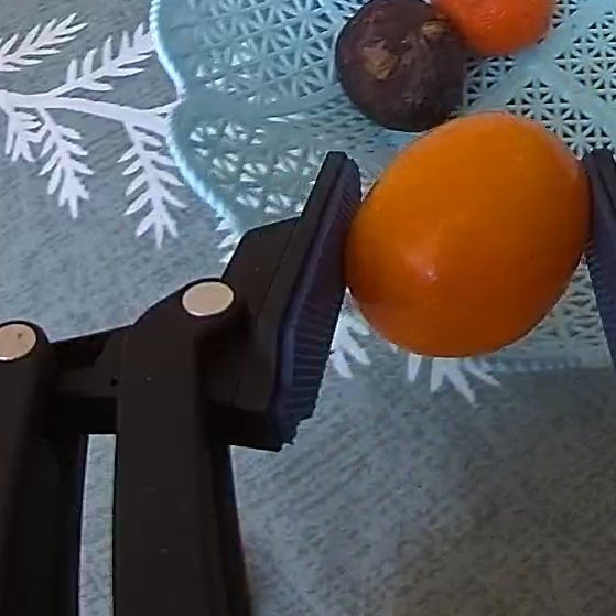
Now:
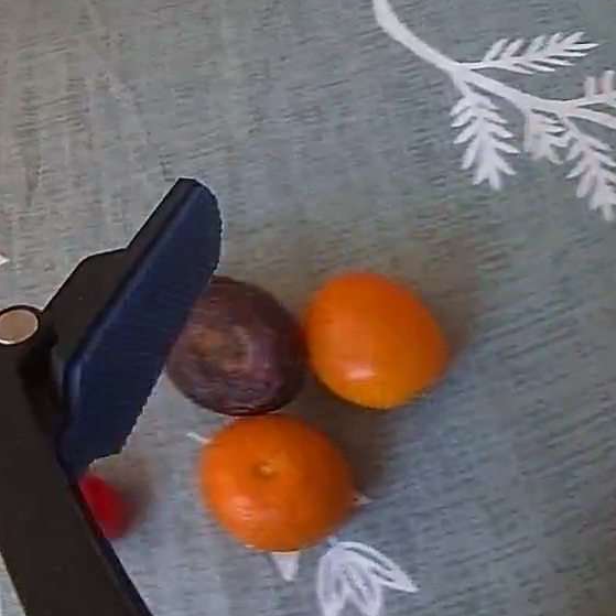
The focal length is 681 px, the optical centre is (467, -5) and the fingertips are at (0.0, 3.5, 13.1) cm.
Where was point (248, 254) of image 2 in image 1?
out of view
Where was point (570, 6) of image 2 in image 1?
out of view
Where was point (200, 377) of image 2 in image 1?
out of view
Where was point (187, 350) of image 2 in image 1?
out of view
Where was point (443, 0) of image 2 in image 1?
out of view
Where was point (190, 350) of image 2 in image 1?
out of view
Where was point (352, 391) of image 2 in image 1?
out of view
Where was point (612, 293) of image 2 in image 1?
[77, 294]
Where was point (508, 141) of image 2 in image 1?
out of view
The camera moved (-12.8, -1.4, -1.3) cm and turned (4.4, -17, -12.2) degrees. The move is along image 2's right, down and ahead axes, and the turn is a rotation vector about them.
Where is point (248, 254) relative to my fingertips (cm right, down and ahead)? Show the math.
Match in image 1: out of view, so can't triangulate
Depth ~ 20.9 cm
Right of the camera ~ -7.4 cm
Down from the camera ~ 8.7 cm
From the fingertips = (right, down, depth) - fingertips = (-7.4, 8.7, 20.9) - (0.0, 3.5, 13.1) = (-7.4, 5.2, 7.8) cm
Between the fingers? no
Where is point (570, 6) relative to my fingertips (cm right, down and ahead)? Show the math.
Match in image 1: out of view, so can't triangulate
Depth ~ 29.6 cm
Right of the camera = (x - centre x) * depth / focal length = (570 - 467) * 29.6 / 681 = 4.5 cm
Down from the camera = (y - centre y) * depth / focal length = (6 - (-5)) * 29.6 / 681 = 0.5 cm
From the fingertips = (right, down, depth) - fingertips = (4.5, 0.5, 29.6) - (0.0, 3.5, 13.1) = (4.5, -3.0, 16.5) cm
Between the fingers? no
